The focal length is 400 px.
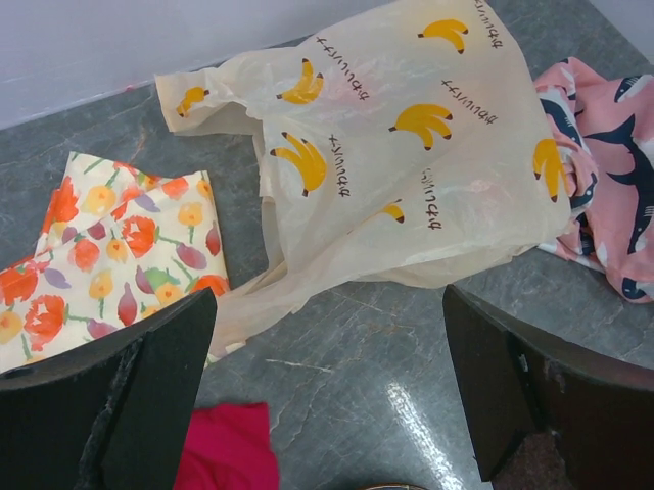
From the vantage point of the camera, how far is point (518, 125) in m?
0.354

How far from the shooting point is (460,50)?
42.1 centimetres

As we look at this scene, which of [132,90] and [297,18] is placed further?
[297,18]

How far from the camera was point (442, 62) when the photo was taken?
422mm

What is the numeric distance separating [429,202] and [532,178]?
9.6 centimetres

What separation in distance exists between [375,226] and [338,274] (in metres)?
0.053

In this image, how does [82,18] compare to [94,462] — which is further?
[82,18]

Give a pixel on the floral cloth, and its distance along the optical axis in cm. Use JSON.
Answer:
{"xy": [112, 245], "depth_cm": 38.3}

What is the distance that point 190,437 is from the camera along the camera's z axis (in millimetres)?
331

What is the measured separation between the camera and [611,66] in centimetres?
63.4

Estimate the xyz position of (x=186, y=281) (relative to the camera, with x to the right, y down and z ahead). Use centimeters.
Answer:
(-13.8, 3.3, 37.7)

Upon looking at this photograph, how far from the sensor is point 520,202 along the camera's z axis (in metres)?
0.330

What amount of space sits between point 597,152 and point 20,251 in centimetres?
64.6

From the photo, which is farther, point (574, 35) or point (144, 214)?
point (574, 35)

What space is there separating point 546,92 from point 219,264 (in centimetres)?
40.0

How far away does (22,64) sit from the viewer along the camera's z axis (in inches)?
16.09

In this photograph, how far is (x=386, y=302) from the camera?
43.7cm

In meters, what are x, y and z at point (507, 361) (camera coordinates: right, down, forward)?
(0.042, 0.028, 0.096)
